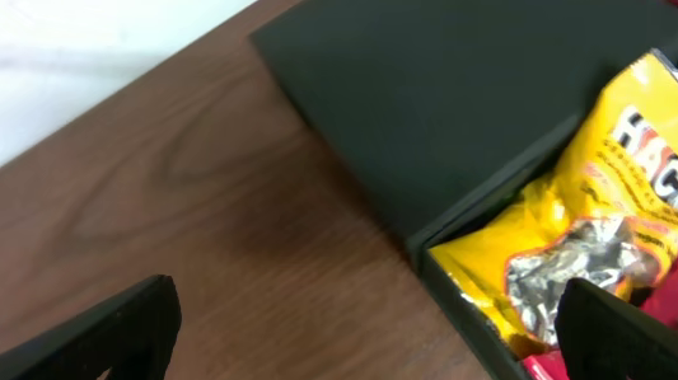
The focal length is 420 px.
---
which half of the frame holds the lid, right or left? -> right
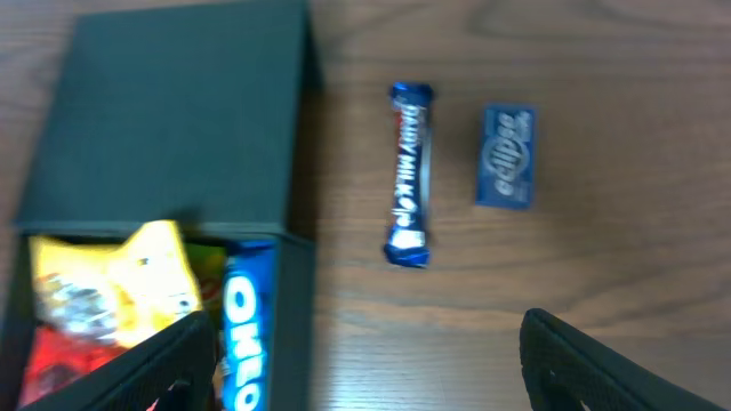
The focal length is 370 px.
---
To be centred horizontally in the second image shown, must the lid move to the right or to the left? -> right
